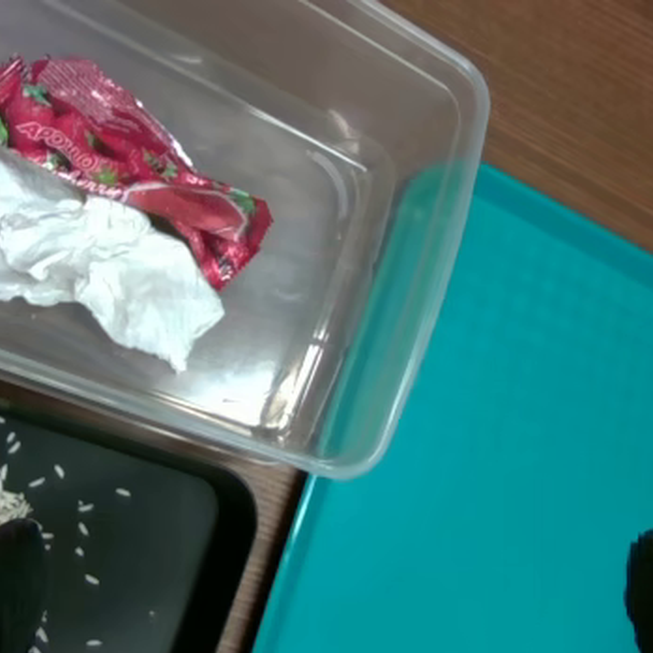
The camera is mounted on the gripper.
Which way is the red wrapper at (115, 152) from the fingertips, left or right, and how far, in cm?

9.8 cm left

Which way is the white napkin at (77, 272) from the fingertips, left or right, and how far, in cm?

11.3 cm left

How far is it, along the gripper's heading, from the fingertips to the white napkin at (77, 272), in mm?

177 mm

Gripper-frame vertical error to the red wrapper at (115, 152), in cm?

2.9 cm up

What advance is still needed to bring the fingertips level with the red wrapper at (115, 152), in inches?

8.0 in

